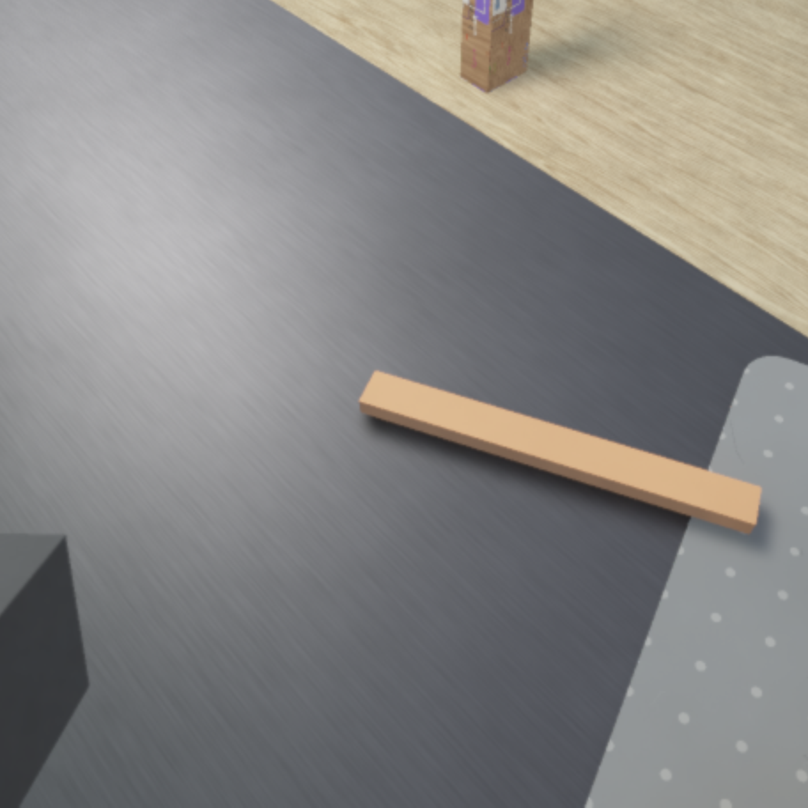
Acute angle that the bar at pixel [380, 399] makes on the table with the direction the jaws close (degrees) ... 20
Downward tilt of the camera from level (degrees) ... 54
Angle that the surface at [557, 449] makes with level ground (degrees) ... 0
